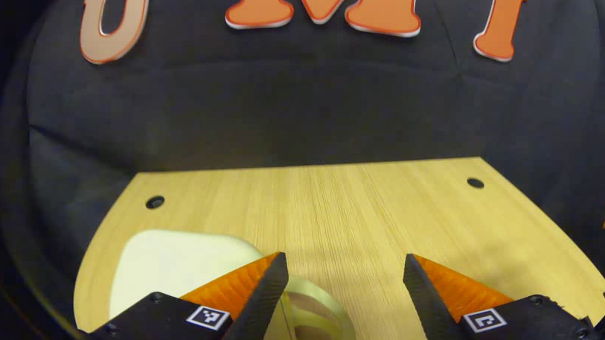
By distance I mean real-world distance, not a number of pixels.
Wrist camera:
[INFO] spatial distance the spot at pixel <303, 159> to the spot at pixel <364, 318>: 44 centimetres
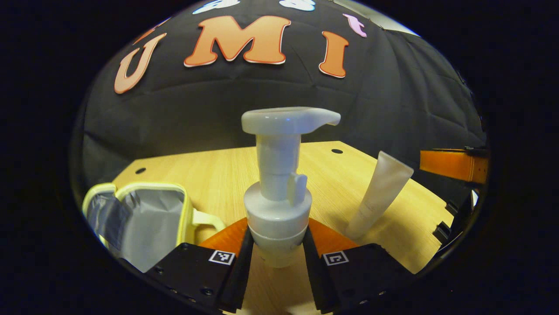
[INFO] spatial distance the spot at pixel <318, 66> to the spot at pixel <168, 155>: 81 centimetres
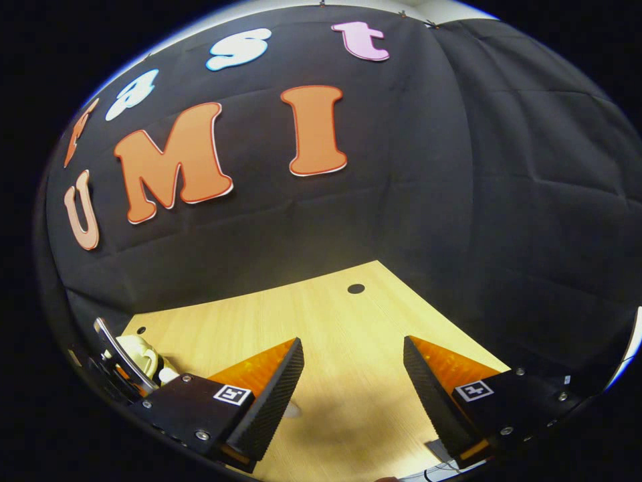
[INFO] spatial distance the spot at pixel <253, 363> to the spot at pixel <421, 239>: 74 centimetres
